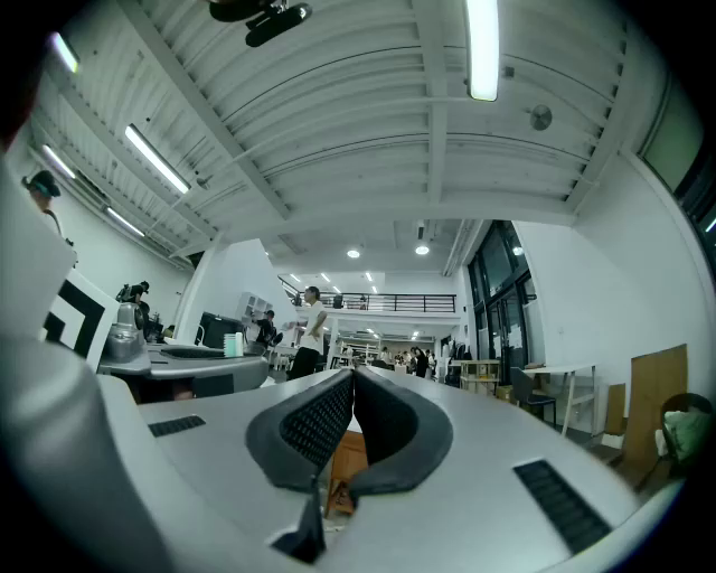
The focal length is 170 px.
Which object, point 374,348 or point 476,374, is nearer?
point 476,374

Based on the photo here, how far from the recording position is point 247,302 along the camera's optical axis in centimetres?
358.7

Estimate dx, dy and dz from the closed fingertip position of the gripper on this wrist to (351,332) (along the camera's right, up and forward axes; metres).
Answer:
(-0.226, -2.275, 7.570)

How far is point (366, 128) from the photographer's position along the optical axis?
111.0 cm

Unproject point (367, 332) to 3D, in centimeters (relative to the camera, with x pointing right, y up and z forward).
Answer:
(48.6, -227.7, 750.3)

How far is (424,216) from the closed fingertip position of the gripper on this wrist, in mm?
1882

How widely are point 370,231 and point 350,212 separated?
485.8 cm

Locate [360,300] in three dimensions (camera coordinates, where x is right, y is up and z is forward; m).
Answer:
(0.177, -0.780, 7.499)

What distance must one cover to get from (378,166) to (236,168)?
4.789ft

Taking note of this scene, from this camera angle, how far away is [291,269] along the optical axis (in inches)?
330.51

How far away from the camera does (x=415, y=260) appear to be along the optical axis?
7.084m

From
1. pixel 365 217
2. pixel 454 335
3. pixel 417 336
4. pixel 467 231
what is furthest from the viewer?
pixel 417 336

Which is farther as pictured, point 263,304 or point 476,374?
point 263,304

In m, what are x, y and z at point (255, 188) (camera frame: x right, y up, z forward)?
(-1.138, 1.064, 1.588)

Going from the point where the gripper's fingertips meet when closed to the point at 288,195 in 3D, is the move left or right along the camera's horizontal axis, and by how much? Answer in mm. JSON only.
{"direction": "left", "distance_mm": 833}

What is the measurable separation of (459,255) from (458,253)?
16.3cm

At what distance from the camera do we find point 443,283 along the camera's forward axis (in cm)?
683.0

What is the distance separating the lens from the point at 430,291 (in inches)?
269.21

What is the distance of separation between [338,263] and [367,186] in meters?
6.196

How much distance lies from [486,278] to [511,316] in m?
1.831

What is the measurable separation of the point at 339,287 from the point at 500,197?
7.423 meters

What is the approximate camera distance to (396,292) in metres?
7.225

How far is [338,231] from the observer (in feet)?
21.884

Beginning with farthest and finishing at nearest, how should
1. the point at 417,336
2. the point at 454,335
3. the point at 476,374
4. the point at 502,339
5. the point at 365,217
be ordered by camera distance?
the point at 417,336 > the point at 454,335 > the point at 502,339 > the point at 476,374 > the point at 365,217

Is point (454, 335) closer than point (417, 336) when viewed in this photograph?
Yes

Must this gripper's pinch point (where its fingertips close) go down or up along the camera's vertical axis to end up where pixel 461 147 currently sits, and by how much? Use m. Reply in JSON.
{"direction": "up", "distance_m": 1.244}

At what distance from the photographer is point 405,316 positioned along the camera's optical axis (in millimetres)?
6541
